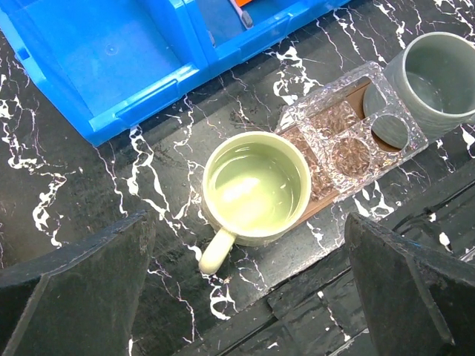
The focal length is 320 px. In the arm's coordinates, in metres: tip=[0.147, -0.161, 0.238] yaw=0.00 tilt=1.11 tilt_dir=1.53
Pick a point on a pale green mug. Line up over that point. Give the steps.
Pale green mug: at (256, 187)
Going straight down, the gripper lands at: (239, 234)
Gap right in the image ≈ 0.020 m
Gap up in the image ≈ 0.056 m
Image right, in the arm's axes = (cos(yaw), sin(yaw)) = (cos(0.00), sin(0.00)) = (1.000, 0.000)
Image up, in the arm's axes = (-sin(yaw), cos(yaw)) = (0.000, 1.000)
Move = gap right × image right + gap up × image up = 0.020 × (1.000, 0.000) + 0.056 × (0.000, 1.000) = (0.020, 0.056) m
New position = tip + move = (0.147, -0.161) + (0.020, 0.056) = (0.167, -0.105) m
Distance to move = √(0.020² + 0.056²) = 0.059 m
Lined up already (within 0.02 m)? 0.059 ≥ 0.02, so no
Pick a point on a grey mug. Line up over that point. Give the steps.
Grey mug: at (437, 73)
Going straight down, the gripper lands at: (239, 234)
Gap right in the image ≈ 0.225 m
Gap up in the image ≈ 0.187 m
Image right, in the arm's axes = (cos(yaw), sin(yaw)) = (cos(0.00), sin(0.00)) = (1.000, 0.000)
Image up, in the arm's axes = (-sin(yaw), cos(yaw)) = (0.000, 1.000)
Move = gap right × image right + gap up × image up = 0.225 × (1.000, 0.000) + 0.187 × (0.000, 1.000) = (0.225, 0.187) m
New position = tip + move = (0.147, -0.161) + (0.225, 0.187) = (0.372, 0.026) m
Distance to move = √(0.225² + 0.187²) = 0.293 m
Lined up already (within 0.02 m)? 0.293 ≥ 0.02, so no
